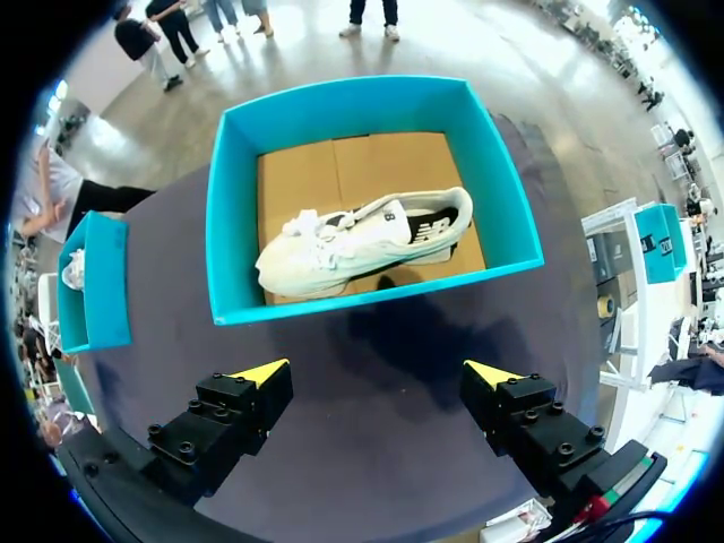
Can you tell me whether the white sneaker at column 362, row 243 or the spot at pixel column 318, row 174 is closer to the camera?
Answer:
The white sneaker at column 362, row 243.
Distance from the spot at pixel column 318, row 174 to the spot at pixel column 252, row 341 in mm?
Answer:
292mm.
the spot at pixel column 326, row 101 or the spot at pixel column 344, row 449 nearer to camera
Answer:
The spot at pixel column 326, row 101.
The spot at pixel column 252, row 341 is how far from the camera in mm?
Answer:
335mm.
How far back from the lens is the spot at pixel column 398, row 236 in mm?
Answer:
247mm.
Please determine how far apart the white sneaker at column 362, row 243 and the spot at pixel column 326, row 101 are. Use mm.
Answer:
228mm.
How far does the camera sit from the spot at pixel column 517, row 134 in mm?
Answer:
406mm.
